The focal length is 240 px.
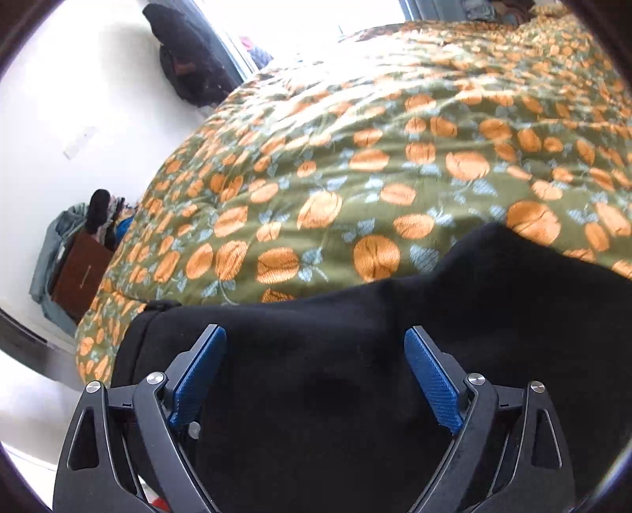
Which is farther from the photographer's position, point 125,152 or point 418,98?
point 125,152

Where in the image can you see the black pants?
(356, 355)

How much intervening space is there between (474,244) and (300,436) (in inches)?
5.93

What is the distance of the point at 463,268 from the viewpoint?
0.419 feet

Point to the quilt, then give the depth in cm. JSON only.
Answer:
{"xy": [316, 178], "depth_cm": 27.6}

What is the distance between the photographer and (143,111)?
131.8cm

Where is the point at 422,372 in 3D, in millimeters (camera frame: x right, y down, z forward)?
(46, 46, 89)

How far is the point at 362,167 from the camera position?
0.253m

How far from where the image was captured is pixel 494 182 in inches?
6.86

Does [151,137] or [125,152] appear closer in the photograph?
[125,152]

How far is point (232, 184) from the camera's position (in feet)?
1.190

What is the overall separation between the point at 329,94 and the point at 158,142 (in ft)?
5.843

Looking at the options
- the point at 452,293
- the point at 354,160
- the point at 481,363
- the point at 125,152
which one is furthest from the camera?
the point at 125,152

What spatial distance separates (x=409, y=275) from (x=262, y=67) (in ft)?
9.801

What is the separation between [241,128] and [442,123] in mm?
442

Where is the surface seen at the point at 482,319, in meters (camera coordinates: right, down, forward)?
(0.097, 0.033, 0.113)

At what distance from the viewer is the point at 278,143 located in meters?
0.360

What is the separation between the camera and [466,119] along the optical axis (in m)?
0.226

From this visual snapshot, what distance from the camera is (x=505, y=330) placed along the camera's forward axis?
105 millimetres
